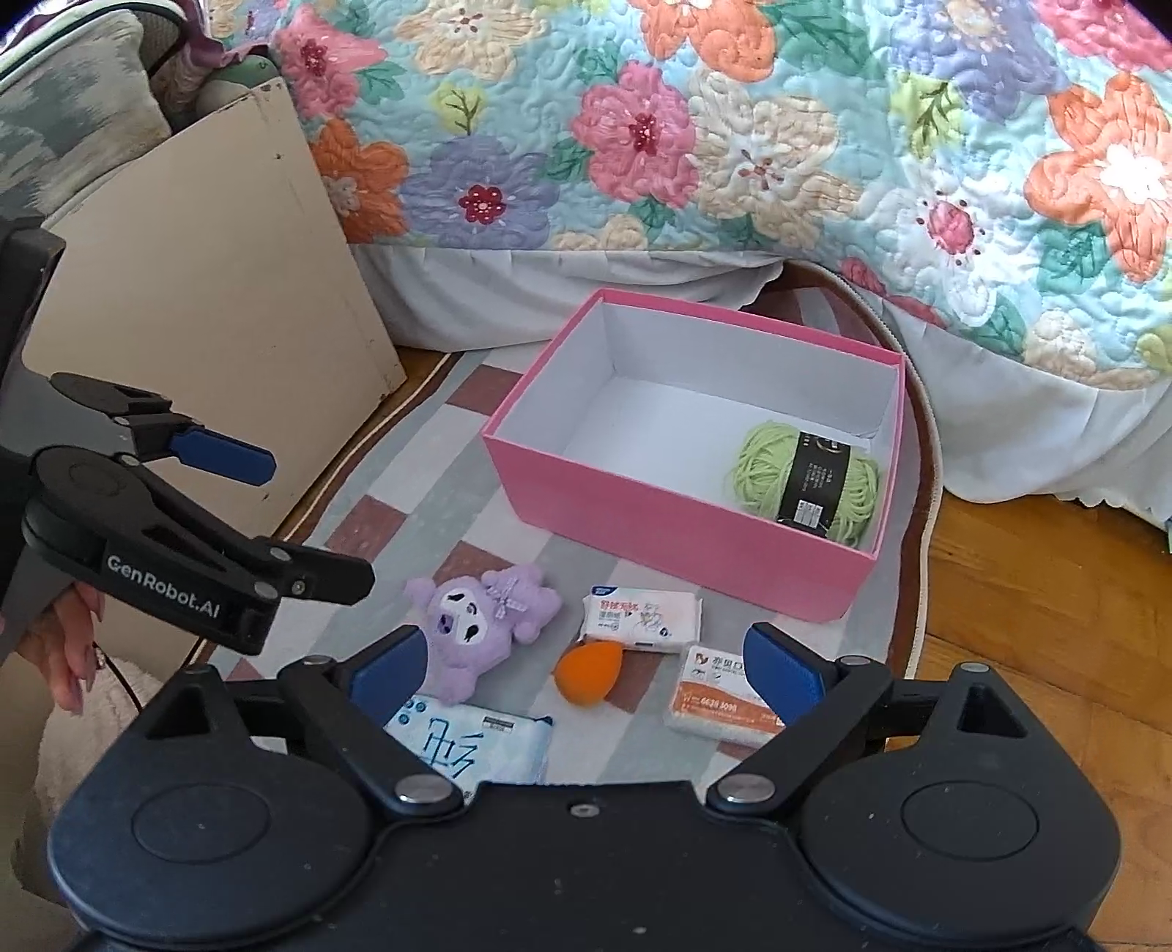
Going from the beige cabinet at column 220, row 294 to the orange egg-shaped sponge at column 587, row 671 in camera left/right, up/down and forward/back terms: 13 inches right, 12 inches down and 1 inch back.
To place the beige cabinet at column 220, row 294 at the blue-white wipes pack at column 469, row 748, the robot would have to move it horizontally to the right in the image.
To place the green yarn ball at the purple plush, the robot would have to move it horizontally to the left in the image.
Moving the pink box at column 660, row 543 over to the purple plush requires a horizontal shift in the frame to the left.
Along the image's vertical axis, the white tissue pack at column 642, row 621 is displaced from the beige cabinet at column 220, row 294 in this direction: down.
